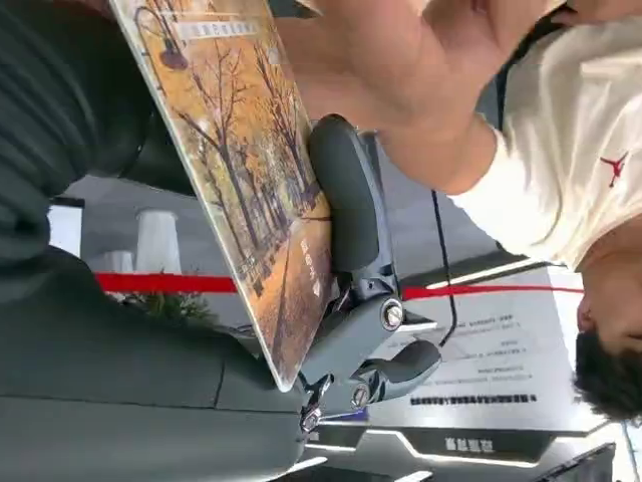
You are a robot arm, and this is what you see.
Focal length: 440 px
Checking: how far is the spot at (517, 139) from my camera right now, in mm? around 658 mm
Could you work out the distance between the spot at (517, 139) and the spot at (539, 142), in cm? around 3.7 cm
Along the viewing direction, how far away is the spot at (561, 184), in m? around 0.658 m
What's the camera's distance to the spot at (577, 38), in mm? around 650 mm
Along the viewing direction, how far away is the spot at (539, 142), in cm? around 65.9 cm
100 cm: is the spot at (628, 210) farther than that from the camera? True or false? false
